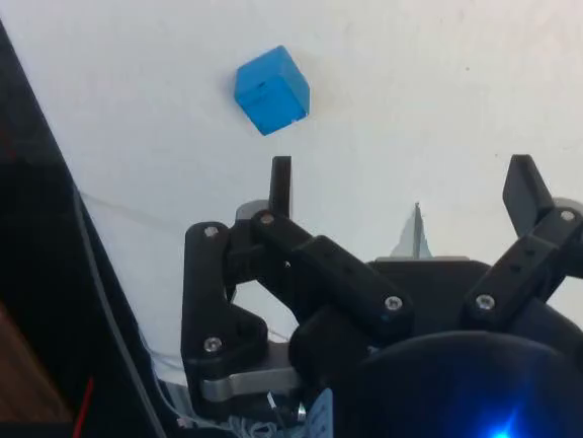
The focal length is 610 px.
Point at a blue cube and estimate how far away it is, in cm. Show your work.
Position in the image: (270, 91)
Opposite edges: (255, 59), (288, 124)
Size in the image = sqrt((288 - 255)^2 + (124 - 59)^2) = 73 px
Physical size: about 6.6 cm
Distance from the camera = focal length * physical size / size in the image = 610 * 6.6 / 73 = 55.2 cm
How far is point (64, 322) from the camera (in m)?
1.302
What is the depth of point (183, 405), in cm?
102.7
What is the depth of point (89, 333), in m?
1.262
